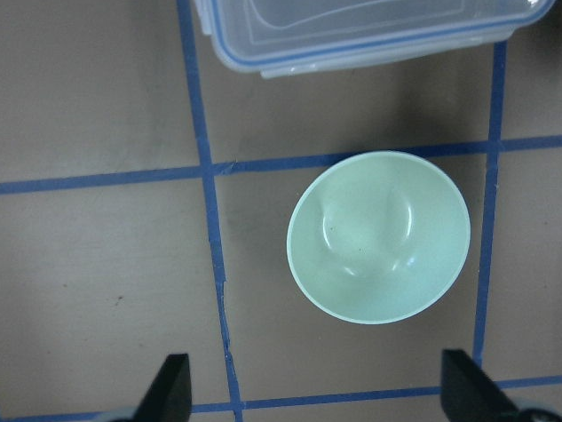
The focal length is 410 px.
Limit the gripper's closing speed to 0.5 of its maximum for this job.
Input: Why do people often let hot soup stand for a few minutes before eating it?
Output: They let it cool so it does not burn their mouth.
Input: how far between the green bowl at (378,236) and the surface at (424,279)
A rough figure will do.
Output: 2 inches
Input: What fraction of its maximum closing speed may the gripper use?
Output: 0.5 of maximum
Input: What's the depth of the green bowl at (378,236) in this frame? A rough figure will do.
Output: 14 inches
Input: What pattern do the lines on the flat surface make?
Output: A grid of squares
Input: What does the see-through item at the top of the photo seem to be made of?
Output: It seems to be made of clear plastic.
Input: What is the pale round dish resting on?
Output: A brownish-grey surface with blue lines
